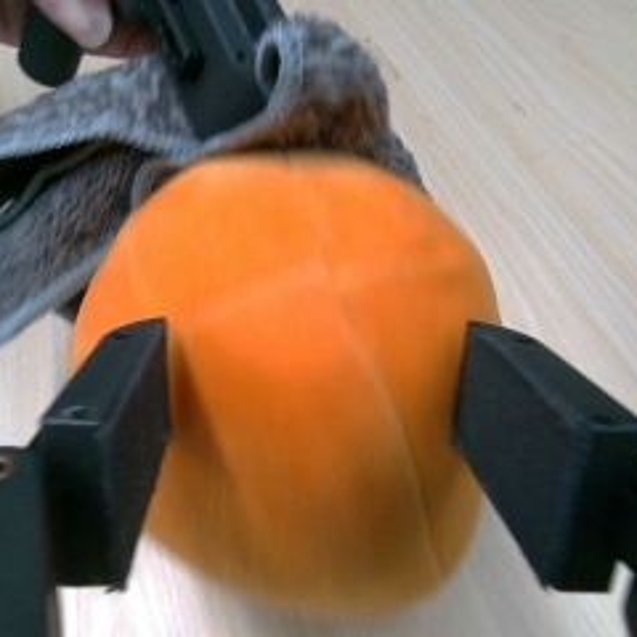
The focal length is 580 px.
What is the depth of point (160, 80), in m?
0.15
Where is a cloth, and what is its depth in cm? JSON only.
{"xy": [57, 171], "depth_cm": 15.6}
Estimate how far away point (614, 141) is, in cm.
33.1
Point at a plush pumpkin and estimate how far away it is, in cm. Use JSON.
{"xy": [306, 272], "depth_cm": 9.7}
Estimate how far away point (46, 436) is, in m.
0.07
